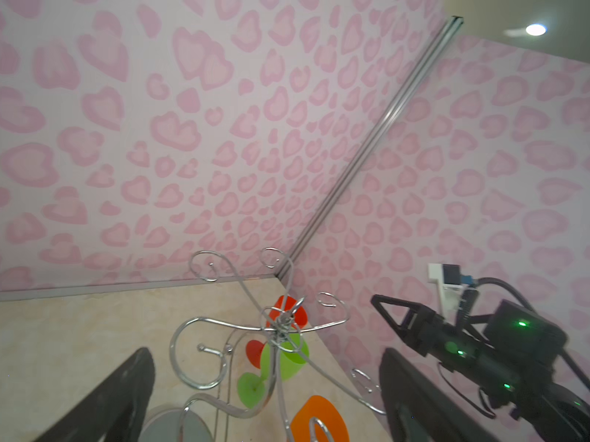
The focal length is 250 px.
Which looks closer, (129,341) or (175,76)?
(175,76)

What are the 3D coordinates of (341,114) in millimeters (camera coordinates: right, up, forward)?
(128, 286, 735)

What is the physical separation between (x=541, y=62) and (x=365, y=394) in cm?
96.1

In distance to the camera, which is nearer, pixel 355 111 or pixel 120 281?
pixel 120 281

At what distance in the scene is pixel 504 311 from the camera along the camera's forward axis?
15.69 inches

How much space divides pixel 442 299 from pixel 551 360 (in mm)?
127

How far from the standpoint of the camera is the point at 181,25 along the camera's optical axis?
0.377 m

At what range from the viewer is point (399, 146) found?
0.844 meters

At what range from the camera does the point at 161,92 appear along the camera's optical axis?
0.406 metres

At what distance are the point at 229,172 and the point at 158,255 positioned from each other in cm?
26.9

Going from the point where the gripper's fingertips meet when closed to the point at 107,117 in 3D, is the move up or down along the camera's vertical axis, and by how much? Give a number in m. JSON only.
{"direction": "up", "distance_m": 0.211}

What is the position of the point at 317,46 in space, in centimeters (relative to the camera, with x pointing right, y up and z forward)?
(4.7, 36.5, 56.6)

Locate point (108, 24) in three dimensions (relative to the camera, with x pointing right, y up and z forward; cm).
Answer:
(-26.3, 26.0, 31.8)

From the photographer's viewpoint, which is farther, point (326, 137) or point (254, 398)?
point (326, 137)

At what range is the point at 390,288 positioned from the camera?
82.3 cm

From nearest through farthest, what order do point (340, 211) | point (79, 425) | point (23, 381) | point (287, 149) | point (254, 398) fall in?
point (79, 425), point (23, 381), point (254, 398), point (287, 149), point (340, 211)

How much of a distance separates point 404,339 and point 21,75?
2.182 ft

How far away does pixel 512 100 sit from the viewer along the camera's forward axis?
2.319 ft

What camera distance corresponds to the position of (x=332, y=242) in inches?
37.13

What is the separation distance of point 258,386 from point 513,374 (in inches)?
18.06

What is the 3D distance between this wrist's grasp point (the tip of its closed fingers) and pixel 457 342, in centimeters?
42.9

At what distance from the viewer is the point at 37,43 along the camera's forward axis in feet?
0.918

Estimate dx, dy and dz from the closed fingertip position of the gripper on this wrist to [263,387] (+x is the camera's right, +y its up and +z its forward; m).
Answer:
(-0.064, -0.316, 0.484)

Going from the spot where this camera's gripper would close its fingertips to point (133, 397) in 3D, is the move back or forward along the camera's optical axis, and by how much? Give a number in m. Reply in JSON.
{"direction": "back", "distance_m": 0.019}

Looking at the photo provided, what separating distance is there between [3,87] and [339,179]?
0.833m

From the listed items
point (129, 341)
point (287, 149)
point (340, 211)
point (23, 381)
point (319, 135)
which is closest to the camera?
point (23, 381)

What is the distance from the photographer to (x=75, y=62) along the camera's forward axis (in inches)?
12.30
